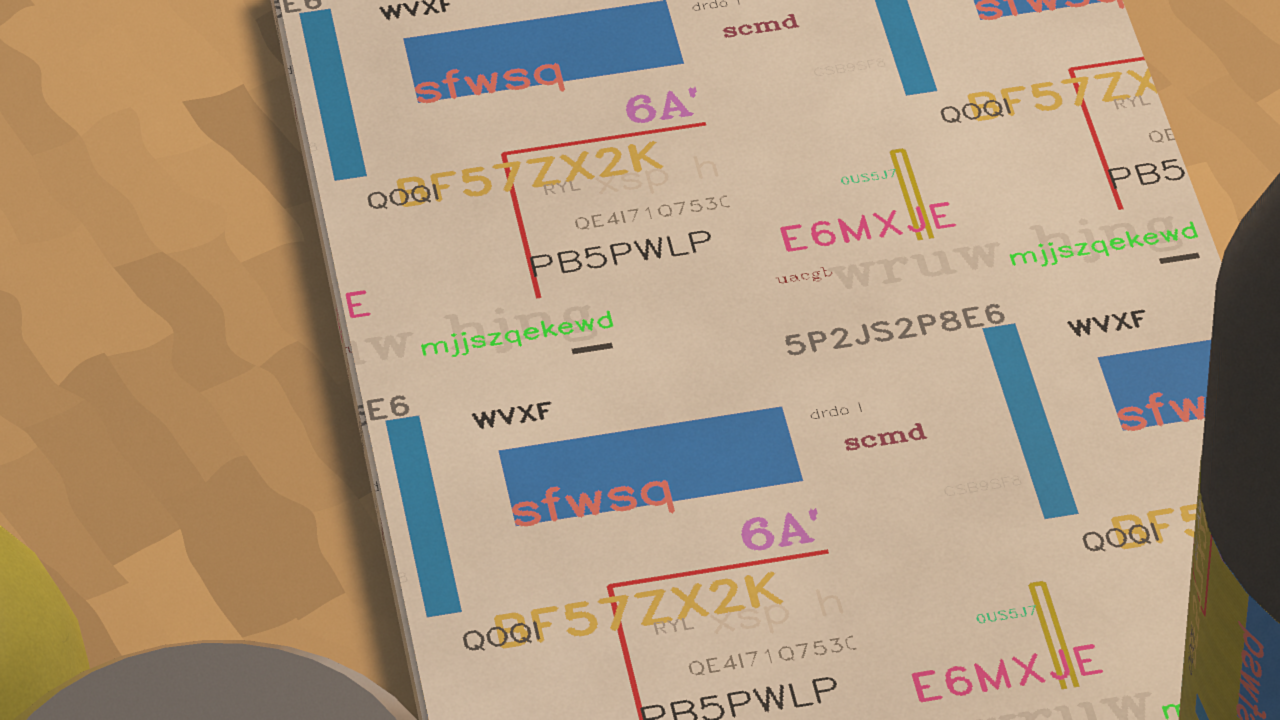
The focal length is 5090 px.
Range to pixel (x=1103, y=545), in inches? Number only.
35.7
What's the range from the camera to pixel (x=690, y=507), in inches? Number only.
36.0
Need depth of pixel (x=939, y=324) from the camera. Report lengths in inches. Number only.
37.2
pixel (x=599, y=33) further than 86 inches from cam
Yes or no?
no
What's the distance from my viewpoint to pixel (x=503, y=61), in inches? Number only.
39.2
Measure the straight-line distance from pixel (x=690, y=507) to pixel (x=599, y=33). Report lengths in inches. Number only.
5.0
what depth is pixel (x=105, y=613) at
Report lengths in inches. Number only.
36.0
